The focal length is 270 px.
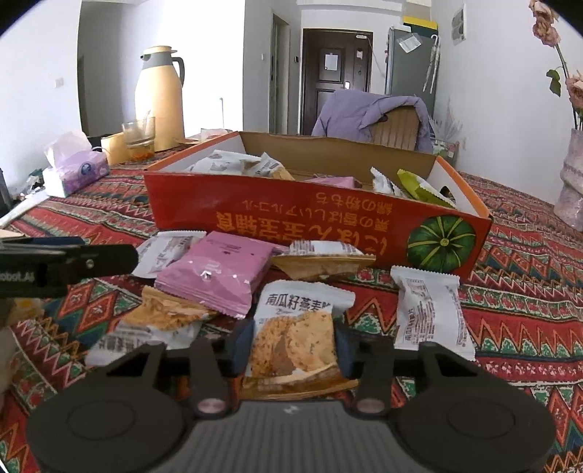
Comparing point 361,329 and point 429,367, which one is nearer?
point 429,367

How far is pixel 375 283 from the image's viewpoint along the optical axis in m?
0.215

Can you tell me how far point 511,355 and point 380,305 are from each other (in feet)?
0.387

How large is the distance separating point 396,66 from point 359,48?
186.5cm

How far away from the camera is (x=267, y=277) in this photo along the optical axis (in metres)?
0.215

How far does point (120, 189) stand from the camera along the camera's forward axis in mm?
398

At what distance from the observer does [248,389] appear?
0.113 meters

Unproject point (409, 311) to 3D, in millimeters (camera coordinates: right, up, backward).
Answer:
(81, -33, -173)

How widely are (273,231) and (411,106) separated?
3.674 ft

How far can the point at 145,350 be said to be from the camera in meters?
0.078

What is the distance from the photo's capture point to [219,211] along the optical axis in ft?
0.785

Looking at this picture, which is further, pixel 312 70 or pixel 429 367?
pixel 312 70

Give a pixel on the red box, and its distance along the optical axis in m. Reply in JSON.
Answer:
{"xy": [292, 218], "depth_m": 0.223}

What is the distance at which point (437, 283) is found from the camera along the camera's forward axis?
193 millimetres

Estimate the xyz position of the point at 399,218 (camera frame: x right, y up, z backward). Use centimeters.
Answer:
(8.2, 3.4, -19.5)

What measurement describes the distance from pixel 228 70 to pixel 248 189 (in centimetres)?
286.2

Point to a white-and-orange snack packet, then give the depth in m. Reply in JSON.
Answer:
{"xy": [295, 334], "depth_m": 0.131}

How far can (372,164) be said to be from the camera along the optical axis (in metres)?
0.388

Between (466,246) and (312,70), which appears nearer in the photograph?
(466,246)

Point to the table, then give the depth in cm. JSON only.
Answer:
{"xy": [510, 309], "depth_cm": 18.7}
